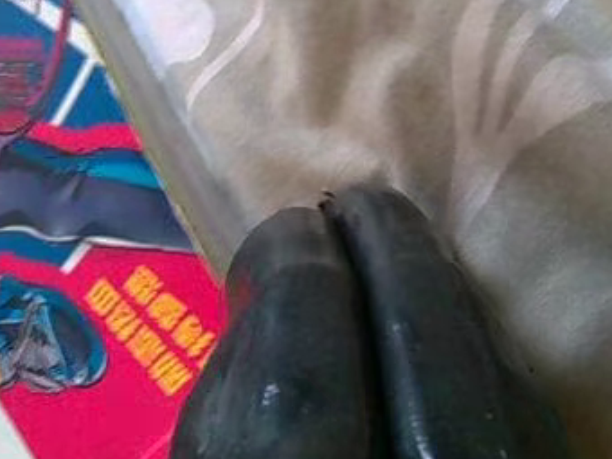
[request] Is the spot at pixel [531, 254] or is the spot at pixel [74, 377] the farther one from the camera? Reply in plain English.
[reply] Given the spot at pixel [531, 254] and the spot at pixel [74, 377], the farther one from the lens is the spot at pixel [74, 377].
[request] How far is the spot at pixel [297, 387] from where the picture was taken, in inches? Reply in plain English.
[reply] From the viewpoint of this photo, the spot at pixel [297, 387] is 2.3 inches away.
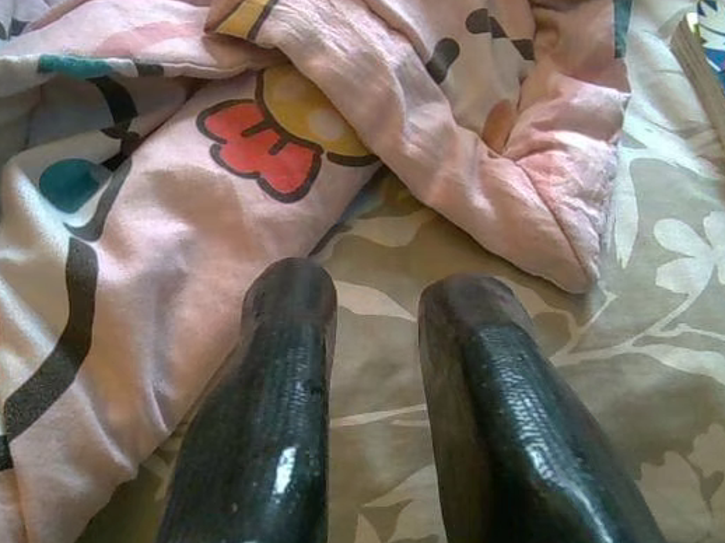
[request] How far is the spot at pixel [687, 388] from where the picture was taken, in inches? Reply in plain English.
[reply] From the viewpoint of this photo, the spot at pixel [687, 388] is 8.4 inches away.
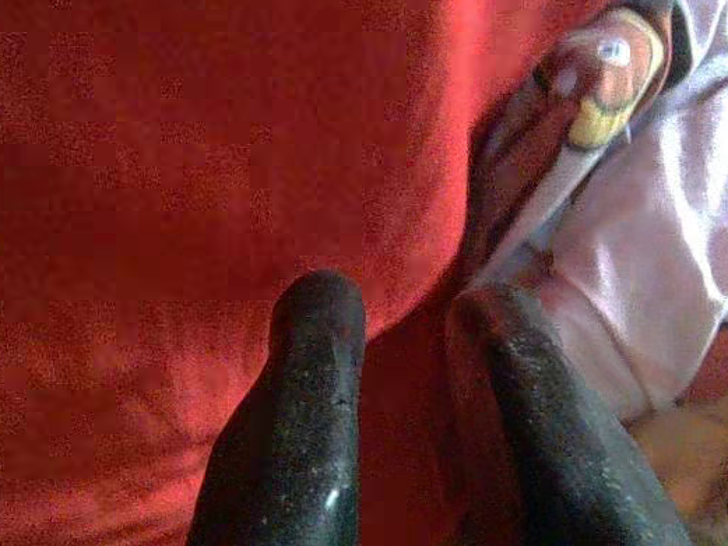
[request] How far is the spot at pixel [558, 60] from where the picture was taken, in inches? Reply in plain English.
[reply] From the viewpoint of this photo, the spot at pixel [558, 60] is 7.7 inches away.
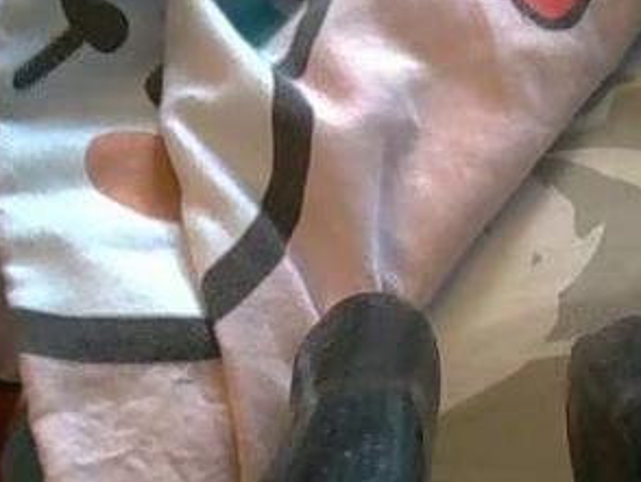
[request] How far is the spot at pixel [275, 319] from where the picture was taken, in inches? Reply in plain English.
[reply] From the viewpoint of this photo, the spot at pixel [275, 319] is 8.0 inches away.
